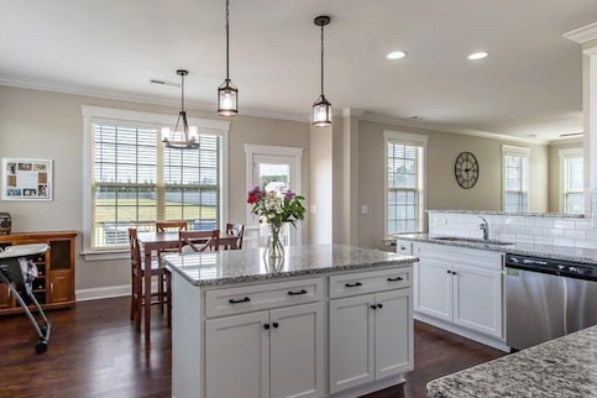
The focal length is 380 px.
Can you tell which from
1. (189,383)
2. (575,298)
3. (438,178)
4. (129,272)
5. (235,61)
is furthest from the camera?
(438,178)

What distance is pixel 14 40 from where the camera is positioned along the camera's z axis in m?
3.06

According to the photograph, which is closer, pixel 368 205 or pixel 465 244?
pixel 465 244

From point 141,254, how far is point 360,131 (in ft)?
13.5

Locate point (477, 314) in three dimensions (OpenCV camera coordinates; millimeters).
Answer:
(1623, 1053, 3680)

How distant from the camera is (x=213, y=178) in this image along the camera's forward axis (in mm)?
5555

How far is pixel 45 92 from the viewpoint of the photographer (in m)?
4.28

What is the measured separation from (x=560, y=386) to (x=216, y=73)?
3.90 metres

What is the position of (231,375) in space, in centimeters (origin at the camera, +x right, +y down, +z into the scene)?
(-37, 96, 207)

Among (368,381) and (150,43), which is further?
(150,43)

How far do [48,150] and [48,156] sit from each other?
3.0 inches

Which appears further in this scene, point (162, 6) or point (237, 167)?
point (237, 167)

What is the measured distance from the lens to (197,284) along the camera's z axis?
1.95m

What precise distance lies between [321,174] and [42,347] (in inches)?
174

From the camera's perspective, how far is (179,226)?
16.3 ft

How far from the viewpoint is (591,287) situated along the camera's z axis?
2.98m

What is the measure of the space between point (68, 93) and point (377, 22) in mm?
3776

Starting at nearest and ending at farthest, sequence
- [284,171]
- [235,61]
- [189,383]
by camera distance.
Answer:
[189,383]
[235,61]
[284,171]

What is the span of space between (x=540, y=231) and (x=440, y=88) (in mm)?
2124

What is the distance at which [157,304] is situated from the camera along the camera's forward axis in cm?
438

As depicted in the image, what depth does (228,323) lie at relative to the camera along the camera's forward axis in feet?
6.73

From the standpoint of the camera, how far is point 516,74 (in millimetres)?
4445

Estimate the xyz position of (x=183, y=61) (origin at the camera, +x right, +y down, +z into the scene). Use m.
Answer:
(-1.17, -1.40, 3.67)
